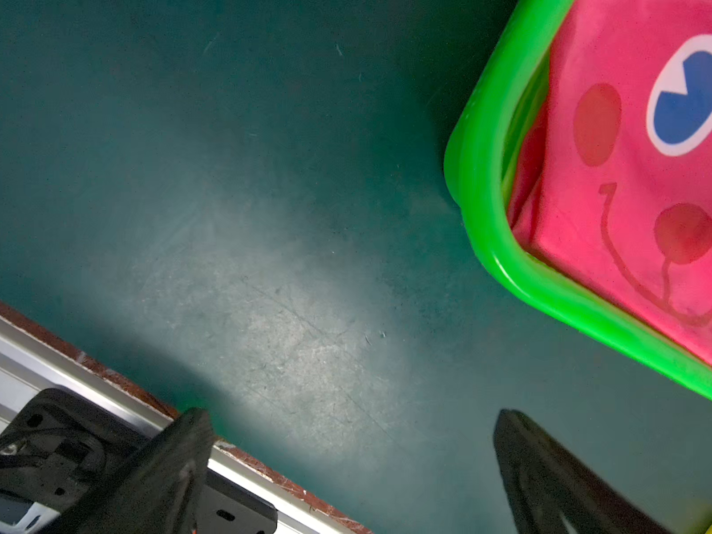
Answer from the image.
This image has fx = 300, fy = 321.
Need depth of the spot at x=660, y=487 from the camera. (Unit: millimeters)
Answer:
Approximately 343 mm.
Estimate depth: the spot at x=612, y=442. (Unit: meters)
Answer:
0.311 m.
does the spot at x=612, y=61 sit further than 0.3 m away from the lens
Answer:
No
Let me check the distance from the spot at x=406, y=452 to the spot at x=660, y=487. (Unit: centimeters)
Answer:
It comes to 32.0 cm.
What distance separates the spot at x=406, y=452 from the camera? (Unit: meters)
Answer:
The camera is 0.267 m from the spot at x=406, y=452.
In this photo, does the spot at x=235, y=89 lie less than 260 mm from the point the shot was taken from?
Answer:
Yes
